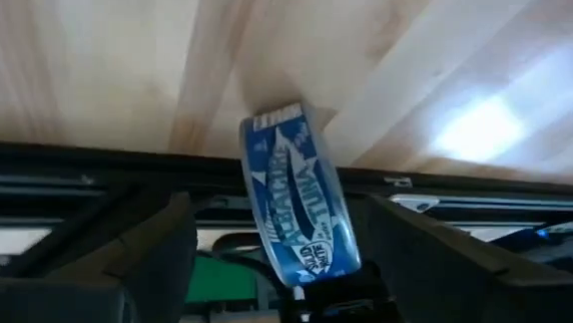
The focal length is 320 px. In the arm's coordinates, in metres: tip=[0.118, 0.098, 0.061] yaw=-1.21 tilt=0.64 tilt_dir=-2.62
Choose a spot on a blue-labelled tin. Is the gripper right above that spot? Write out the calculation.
Blue-labelled tin: pixel (298, 199)
Going straight down, the gripper lands at: (262, 68)
Gap right in the image ≈ 0.009 m
Gap up in the image ≈ -0.022 m
Image right, in the arm's axes = (cos(yaw), sin(yaw)) = (cos(-1.21), sin(-1.21)) = (0.353, -0.936)
Image up, in the arm's axes = (-sin(yaw), cos(yaw)) = (0.936, 0.353)
Move = gap right * image right + gap up * image up = 0.009 * (0.353, -0.936) + (-0.022) * (0.936, 0.353) = (-0.017, -0.016) m
New position = tip + move = (0.118, 0.098) + (-0.017, -0.016) = (0.101, 0.082) m
Distance to move = sqrt((-0.017)^2 + (-0.016)^2) = 0.023 m
Lined up (within 0.02 m)? 0.023 >= 0.02, so no
